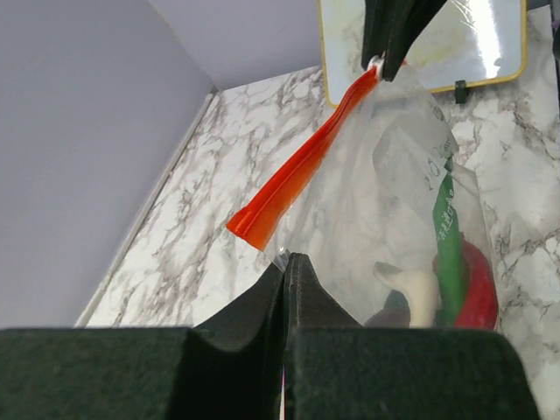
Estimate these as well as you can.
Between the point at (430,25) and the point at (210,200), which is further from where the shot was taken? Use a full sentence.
Measured from the camera, the farther of the point at (210,200) and the point at (430,25) is the point at (210,200).
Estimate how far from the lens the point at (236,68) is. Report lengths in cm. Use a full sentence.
The point at (236,68) is at a depth of 94.7 centimetres.
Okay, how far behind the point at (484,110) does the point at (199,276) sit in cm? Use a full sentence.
The point at (199,276) sits deeper in the scene than the point at (484,110), by 9.6 centimetres.
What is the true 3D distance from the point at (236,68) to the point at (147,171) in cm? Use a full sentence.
The distance from the point at (236,68) to the point at (147,171) is 33.8 centimetres.
